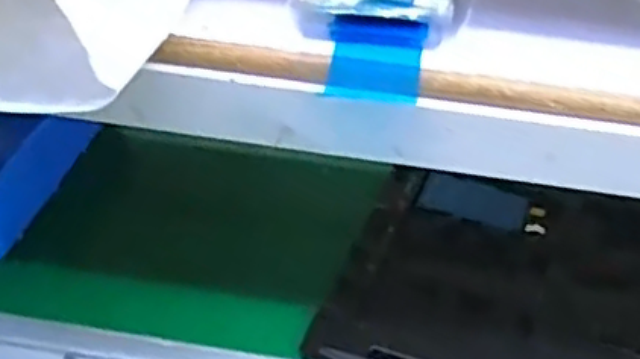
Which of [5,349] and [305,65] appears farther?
[5,349]

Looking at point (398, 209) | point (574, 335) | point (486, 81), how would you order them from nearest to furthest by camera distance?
point (486, 81) < point (574, 335) < point (398, 209)

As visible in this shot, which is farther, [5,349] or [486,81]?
[5,349]

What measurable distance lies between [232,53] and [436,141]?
0.103 meters

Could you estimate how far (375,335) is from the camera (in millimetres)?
564

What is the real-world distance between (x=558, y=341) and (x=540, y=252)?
0.253 ft

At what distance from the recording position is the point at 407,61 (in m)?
0.407

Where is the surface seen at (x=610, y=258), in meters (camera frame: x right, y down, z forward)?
(0.204, 0.055, 0.610)

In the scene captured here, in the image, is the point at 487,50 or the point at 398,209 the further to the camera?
the point at 398,209

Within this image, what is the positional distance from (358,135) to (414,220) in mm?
229

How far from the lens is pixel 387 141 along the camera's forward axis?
419mm

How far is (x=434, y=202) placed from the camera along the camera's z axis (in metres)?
0.648

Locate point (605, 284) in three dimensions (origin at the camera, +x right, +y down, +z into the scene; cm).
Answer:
(19.5, 7.1, 59.3)

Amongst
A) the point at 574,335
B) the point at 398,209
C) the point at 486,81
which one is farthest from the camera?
the point at 398,209

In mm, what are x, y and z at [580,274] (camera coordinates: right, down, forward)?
(179, 65, 598)

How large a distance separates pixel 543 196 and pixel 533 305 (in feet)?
0.334

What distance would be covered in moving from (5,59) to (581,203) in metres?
0.423

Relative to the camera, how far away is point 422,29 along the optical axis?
41.1cm

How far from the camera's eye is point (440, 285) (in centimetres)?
59.4

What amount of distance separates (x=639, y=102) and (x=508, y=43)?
0.070m

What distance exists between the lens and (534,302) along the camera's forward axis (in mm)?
580

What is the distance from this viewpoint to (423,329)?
56.7cm

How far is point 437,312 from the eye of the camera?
0.578 metres
